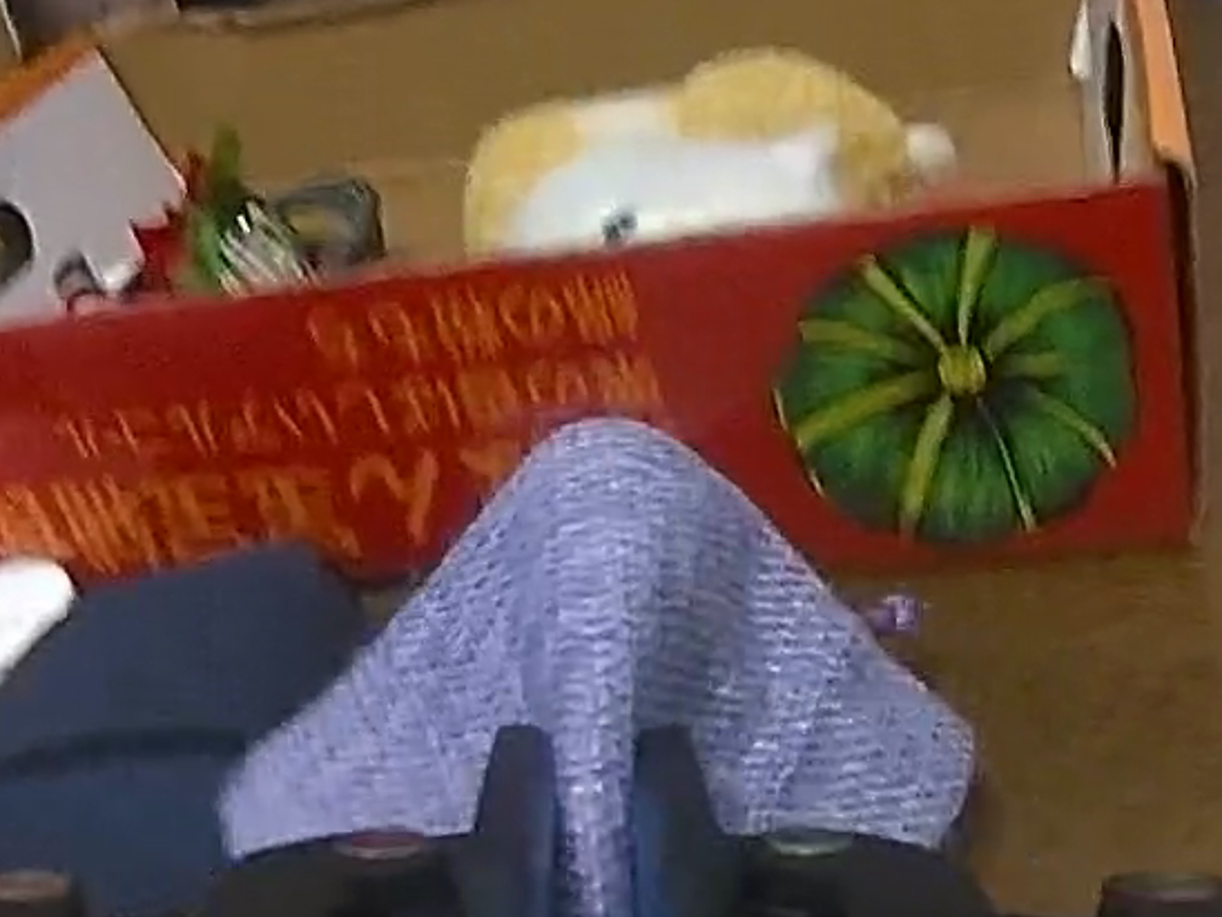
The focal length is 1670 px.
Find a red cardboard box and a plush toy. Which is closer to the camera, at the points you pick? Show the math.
Red cardboard box: pixel (966, 373), depth: about 26.2 cm
Plush toy: pixel (757, 143), depth: about 30.7 cm
Comparison: 26.2 < 30.7
Closer: red cardboard box
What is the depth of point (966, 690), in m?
0.26
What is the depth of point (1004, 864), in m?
0.22
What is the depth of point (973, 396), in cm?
26.3
